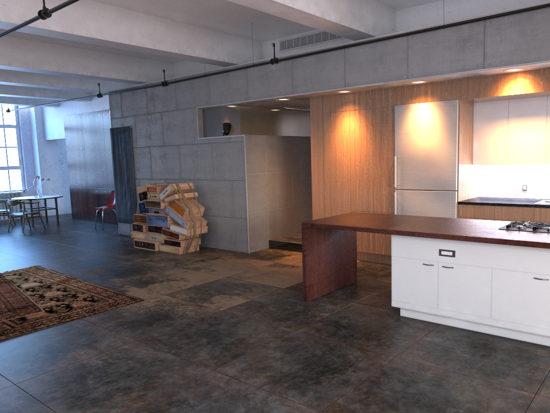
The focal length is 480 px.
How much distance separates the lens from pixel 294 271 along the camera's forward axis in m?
7.22

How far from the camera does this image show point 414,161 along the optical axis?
6938mm

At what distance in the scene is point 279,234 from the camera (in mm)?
9355

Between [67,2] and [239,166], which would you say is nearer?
[67,2]

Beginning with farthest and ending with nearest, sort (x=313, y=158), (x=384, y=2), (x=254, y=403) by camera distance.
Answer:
(x=313, y=158) > (x=384, y=2) > (x=254, y=403)

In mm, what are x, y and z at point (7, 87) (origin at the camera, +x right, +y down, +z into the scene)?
(-7183, -3225, 11858)

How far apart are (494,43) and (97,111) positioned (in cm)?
1108

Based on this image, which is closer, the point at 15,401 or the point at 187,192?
the point at 15,401

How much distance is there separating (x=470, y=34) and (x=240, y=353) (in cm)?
463

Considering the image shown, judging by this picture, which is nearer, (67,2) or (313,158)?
(67,2)

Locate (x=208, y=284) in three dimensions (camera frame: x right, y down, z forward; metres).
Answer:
(-1.20, 0.94, 6.62)

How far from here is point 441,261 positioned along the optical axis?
15.4 feet

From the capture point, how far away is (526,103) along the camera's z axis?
6.48m

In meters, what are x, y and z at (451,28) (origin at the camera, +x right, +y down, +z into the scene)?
(1.97, -2.37, 5.97)

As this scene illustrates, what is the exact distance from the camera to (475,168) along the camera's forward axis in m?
7.13

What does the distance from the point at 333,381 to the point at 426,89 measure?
4.64 metres

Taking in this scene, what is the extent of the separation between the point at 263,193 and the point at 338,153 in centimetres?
181

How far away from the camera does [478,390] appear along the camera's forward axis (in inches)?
137

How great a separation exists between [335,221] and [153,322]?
2.32 metres

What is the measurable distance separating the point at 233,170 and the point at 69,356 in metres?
5.00

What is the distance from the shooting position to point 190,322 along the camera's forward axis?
5.11 m

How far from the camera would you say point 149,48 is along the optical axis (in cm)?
743

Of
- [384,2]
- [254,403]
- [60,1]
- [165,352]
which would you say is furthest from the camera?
[384,2]
